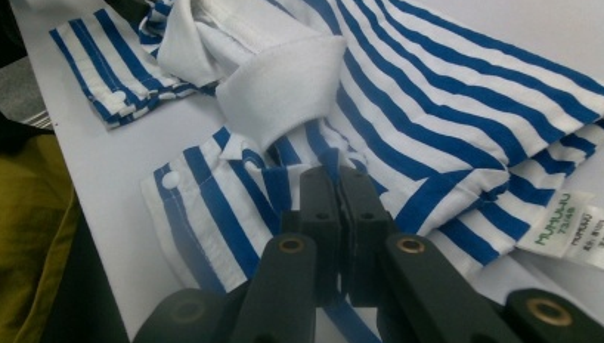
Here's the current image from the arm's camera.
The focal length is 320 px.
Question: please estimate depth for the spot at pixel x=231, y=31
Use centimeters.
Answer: I'd say 17.4 centimeters.

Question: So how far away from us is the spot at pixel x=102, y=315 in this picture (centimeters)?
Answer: I'd estimate 20.9 centimeters.

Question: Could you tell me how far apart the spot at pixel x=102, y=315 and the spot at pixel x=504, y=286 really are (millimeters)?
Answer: Somewhere around 231 millimeters.

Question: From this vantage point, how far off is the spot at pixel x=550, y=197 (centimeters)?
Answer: I'd estimate 13.2 centimeters.

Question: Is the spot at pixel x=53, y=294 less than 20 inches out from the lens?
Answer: yes

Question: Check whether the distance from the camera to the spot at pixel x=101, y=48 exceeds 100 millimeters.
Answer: yes

